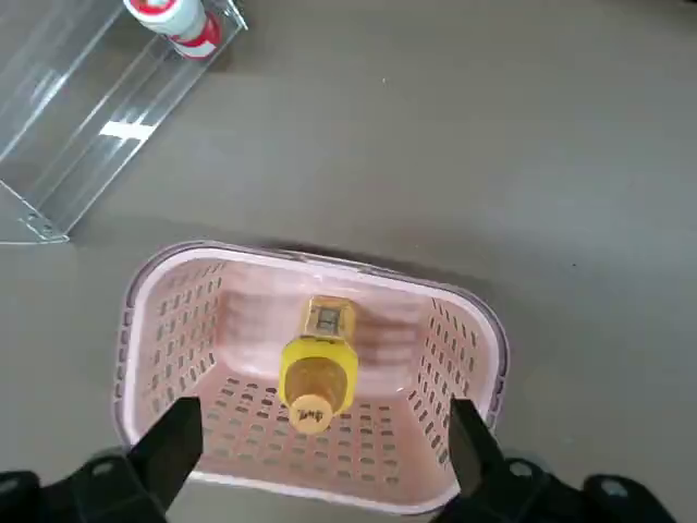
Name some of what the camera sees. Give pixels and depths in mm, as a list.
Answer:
- yellow drink (316, 365): 309 mm
- pink basket (163, 328): 359 mm

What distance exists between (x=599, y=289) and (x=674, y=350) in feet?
0.414

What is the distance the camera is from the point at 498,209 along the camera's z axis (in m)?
0.481

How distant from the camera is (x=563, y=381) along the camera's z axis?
51.6 cm

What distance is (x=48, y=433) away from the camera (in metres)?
0.521

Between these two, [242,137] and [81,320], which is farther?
[81,320]

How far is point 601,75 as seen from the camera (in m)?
0.457

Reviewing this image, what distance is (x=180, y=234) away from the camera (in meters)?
0.483

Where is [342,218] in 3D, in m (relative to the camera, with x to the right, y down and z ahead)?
(-0.009, -0.056, 0.481)

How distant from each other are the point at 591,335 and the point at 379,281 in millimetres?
334

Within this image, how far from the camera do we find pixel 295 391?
29.3 cm

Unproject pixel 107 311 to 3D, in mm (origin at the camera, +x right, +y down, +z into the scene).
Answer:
(-288, 52, 497)

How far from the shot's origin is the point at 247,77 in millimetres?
455

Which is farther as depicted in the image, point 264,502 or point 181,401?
point 264,502

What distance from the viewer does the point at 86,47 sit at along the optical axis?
442 mm

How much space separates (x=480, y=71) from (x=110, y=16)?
39.5 cm

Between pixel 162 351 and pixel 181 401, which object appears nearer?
pixel 181 401

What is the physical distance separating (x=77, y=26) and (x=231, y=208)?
24.2 cm
